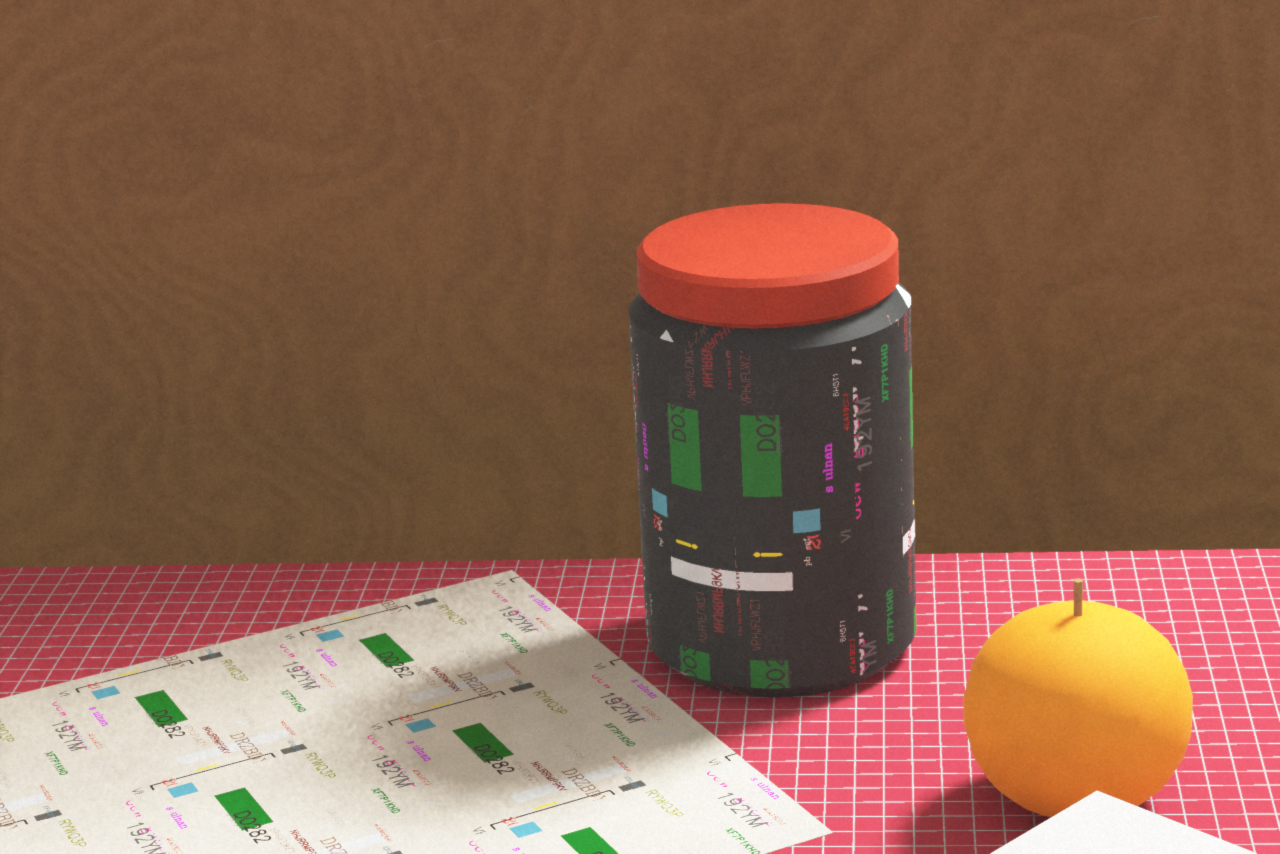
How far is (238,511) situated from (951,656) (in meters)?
0.33

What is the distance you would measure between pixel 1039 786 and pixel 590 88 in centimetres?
36.4

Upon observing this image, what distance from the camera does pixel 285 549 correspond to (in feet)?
3.59

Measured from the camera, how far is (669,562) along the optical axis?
33.44 inches

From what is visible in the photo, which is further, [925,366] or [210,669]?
[925,366]

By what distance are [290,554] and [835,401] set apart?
34.3 centimetres

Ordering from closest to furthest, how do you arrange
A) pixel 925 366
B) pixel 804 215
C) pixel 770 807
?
pixel 770 807 → pixel 804 215 → pixel 925 366

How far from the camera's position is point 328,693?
0.87 meters

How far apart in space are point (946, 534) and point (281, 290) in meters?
0.27

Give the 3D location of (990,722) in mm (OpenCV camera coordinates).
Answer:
(94, 79, 758)

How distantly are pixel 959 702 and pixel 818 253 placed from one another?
14.1cm

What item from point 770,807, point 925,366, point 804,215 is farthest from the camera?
point 925,366

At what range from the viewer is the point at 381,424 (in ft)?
3.52

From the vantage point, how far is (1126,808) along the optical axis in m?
0.63

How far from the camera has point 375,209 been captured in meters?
1.04

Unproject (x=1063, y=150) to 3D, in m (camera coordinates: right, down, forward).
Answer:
(0.151, -0.099, 1.013)

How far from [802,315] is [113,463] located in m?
0.38

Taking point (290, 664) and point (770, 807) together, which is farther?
point (290, 664)

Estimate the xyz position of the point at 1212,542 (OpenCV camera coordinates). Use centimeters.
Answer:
(21.5, 4.3, 106.3)

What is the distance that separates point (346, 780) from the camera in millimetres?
818

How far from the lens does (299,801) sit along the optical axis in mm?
808

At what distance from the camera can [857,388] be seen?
819 millimetres
